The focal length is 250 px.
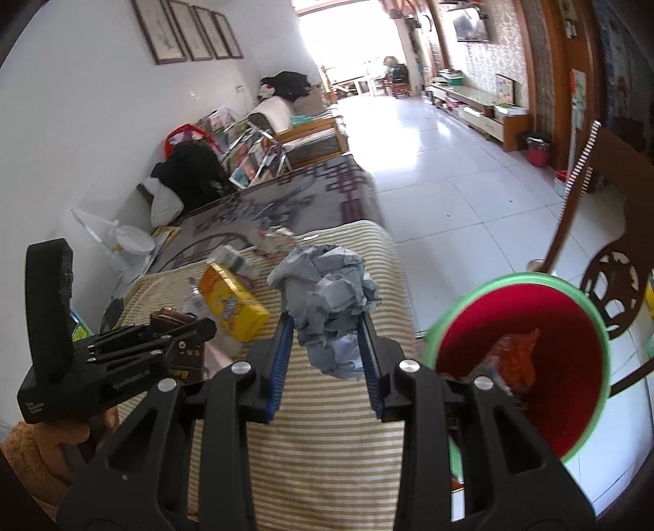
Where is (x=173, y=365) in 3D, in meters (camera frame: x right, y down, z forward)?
(-0.104, 0.075, 0.138)

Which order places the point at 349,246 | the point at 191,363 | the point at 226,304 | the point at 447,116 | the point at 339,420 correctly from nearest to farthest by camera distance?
1. the point at 191,363
2. the point at 339,420
3. the point at 226,304
4. the point at 349,246
5. the point at 447,116

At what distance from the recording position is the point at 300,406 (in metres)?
0.27

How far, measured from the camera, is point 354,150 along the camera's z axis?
262.5cm

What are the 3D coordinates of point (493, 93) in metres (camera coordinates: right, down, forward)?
(1.905, -1.859, 1.922)

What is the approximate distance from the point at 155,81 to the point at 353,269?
5.434ft

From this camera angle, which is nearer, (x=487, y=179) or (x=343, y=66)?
(x=487, y=179)

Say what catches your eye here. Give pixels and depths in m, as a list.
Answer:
- crumpled grey-white paper ball (327, 302): 0.111 m
- orange wrapper (517, 355): 0.264 m

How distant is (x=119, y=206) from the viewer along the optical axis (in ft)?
2.50

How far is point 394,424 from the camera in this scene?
0.22 metres

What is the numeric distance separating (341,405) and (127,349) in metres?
0.23

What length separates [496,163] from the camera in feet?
5.55

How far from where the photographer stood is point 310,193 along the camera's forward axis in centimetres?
63.7

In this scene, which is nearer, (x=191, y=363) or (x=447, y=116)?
(x=191, y=363)

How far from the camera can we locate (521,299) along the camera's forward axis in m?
0.24

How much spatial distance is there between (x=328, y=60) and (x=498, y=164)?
13.414ft

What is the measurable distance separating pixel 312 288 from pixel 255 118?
214.4 centimetres

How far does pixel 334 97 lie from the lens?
4.42m
